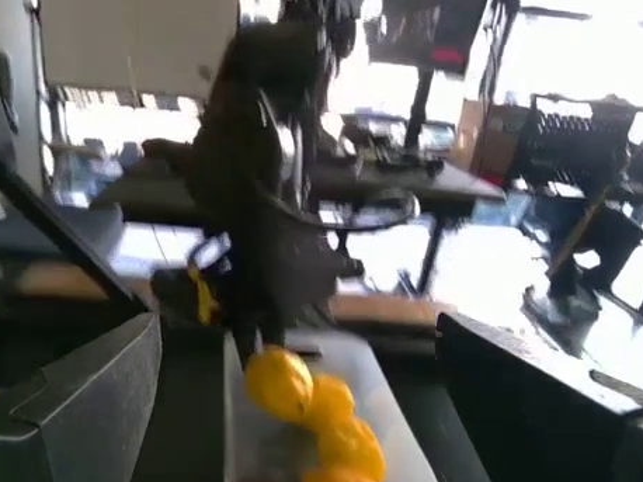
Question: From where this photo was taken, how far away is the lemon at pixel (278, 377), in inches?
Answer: It's about 15 inches away.

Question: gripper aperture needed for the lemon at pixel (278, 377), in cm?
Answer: That'd be about 6 centimetres.

